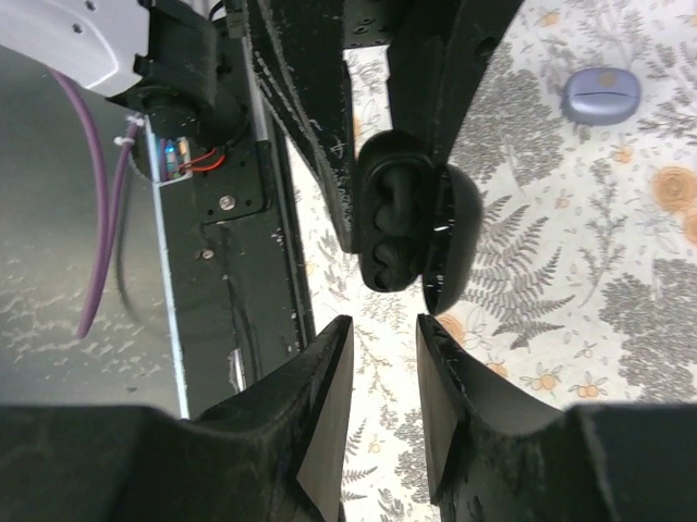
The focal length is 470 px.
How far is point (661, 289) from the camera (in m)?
0.396
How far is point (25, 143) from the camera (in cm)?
51.4
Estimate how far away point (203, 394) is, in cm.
44.9
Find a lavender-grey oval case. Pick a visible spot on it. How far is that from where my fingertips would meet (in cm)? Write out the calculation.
Where the fingertips would meet: at (384, 324), depth ≈ 14.9 cm
Lavender-grey oval case: at (601, 95), depth ≈ 39.6 cm
Forward = object depth - fingertip depth = 39.6 - 14.9 = 24.7 cm
Right of the fingertips ≈ 18.3 cm
Down from the fingertips ≈ -16.3 cm
Total distance = √(forward² + right² + down²) = √(24.7² + 18.3² + (-16.3)²) = 34.8 cm
